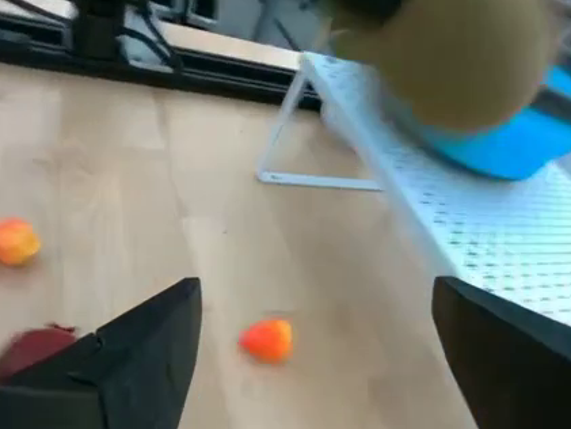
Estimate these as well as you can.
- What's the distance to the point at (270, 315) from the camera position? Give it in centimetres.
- 33.6 cm
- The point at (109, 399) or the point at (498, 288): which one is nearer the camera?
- The point at (109, 399)
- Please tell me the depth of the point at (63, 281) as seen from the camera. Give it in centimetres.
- 29.1 cm
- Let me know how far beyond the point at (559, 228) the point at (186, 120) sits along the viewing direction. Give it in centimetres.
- 17.2 cm
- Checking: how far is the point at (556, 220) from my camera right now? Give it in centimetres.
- 32.1 cm
